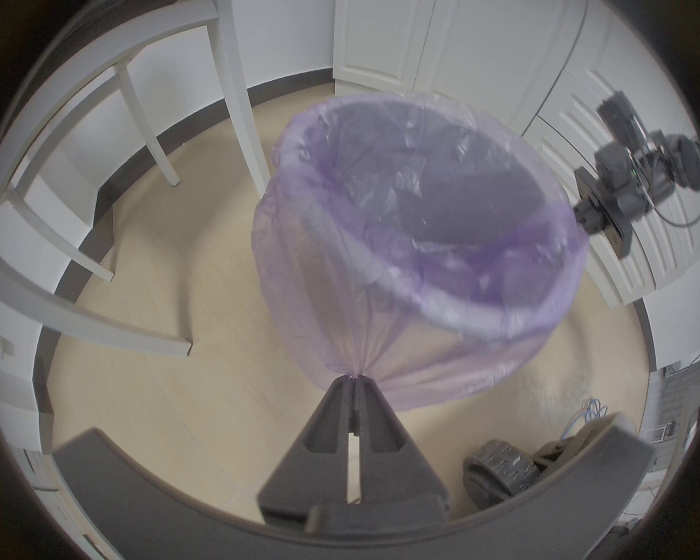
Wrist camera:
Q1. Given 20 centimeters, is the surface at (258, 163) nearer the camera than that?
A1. No.

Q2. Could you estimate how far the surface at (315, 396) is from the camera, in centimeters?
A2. Approx. 25.3 centimeters.

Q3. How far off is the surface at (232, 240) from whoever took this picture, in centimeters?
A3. Approx. 33.8 centimeters.

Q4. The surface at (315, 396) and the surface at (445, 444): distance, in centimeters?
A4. Approx. 23.2 centimeters.

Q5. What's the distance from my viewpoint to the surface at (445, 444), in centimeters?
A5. Approx. 22.9 centimeters.

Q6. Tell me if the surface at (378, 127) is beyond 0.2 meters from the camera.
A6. No.

